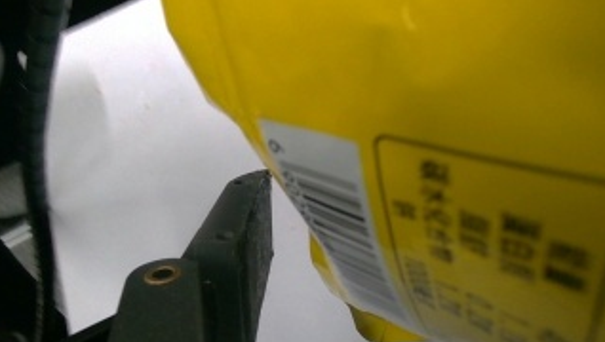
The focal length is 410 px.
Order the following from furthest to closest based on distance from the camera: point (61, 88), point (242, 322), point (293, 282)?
point (61, 88), point (293, 282), point (242, 322)

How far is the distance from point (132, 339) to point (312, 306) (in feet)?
0.334

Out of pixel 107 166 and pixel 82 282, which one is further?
pixel 107 166

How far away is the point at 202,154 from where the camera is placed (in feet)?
0.729

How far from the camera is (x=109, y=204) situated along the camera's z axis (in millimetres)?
216

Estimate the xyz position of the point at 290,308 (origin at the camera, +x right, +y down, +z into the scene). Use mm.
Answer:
(-5, 53, 158)

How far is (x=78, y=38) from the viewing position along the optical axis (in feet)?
1.082

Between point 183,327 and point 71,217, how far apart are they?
0.597 ft

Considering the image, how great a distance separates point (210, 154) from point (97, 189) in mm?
64

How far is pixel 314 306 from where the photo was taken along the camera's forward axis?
0.156 meters

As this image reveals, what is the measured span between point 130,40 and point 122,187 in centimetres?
14.0

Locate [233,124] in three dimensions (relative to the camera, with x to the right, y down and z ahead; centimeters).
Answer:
(-3.8, -2.6, 23.1)

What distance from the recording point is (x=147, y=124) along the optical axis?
24.8cm

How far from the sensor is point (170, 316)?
67 millimetres

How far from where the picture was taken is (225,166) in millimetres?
213

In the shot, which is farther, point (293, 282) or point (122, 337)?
point (293, 282)

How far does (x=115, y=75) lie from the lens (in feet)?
0.949
